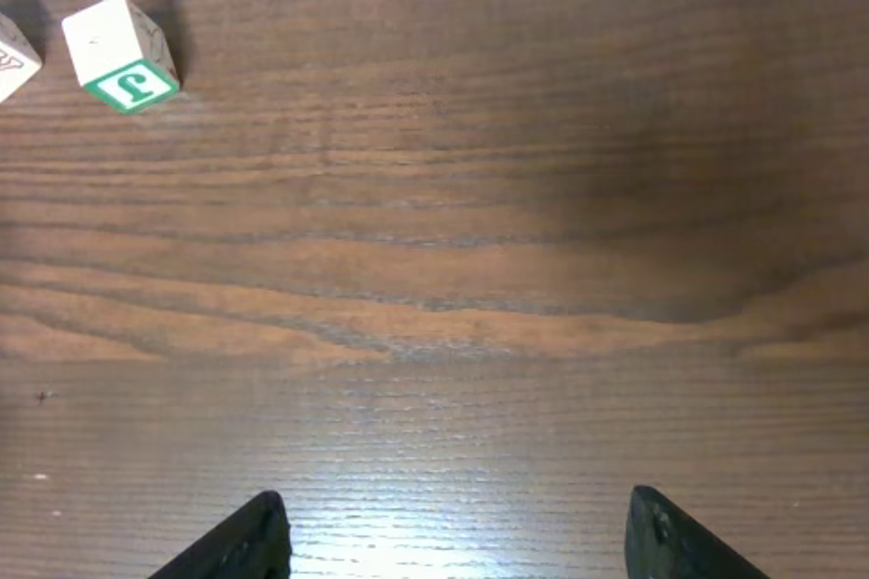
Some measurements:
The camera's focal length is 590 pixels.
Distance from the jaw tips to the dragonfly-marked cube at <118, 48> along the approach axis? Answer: around 18.9 centimeters
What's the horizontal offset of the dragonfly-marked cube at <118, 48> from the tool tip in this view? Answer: left: 13.4 centimeters
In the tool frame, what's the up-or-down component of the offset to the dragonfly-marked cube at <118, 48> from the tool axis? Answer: up: 7.5 centimeters
